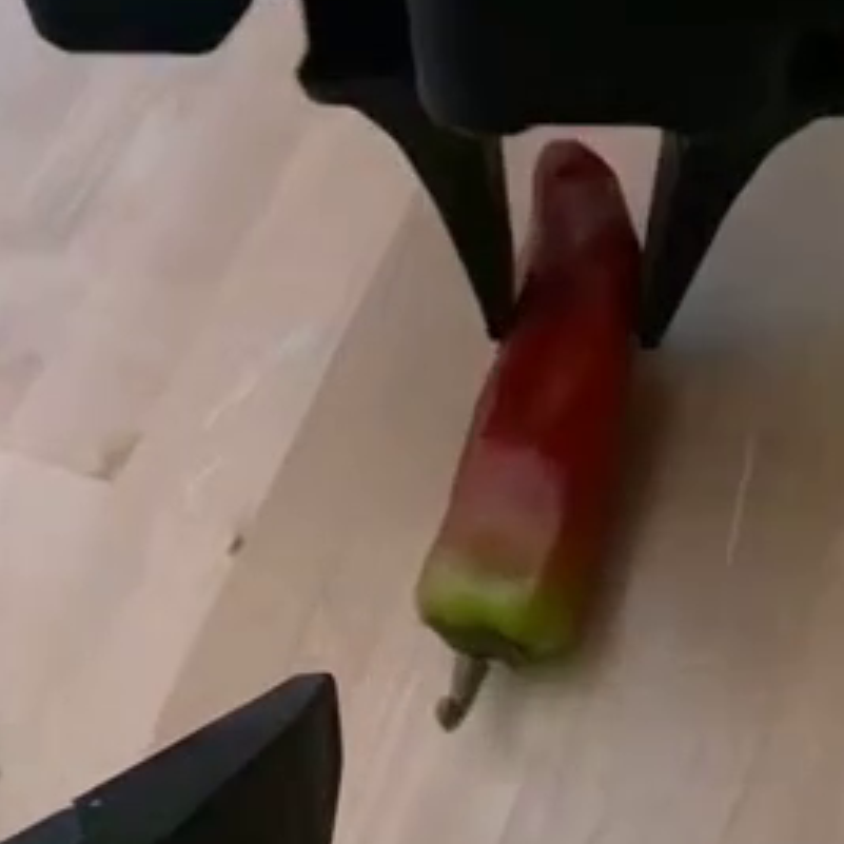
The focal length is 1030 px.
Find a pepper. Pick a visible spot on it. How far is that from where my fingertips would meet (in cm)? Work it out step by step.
Where the fingertips would meet: at (628, 733), depth ~ 11.0 cm
Pepper: at (513, 561), depth ~ 21.0 cm
Ahead = object depth - fingertip depth = 21.0 - 11.0 = 10.0 cm
Right of the fingertips ~ -1.4 cm
Down from the fingertips ~ -1.8 cm
Total distance = sqrt(ahead**2 + right**2 + down**2) = sqrt(10.0**2 + (-1.4)**2 + (-1.8)**2) = 10.3 cm
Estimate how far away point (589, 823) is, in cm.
22.0
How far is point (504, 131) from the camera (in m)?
0.129
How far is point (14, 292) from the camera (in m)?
0.322
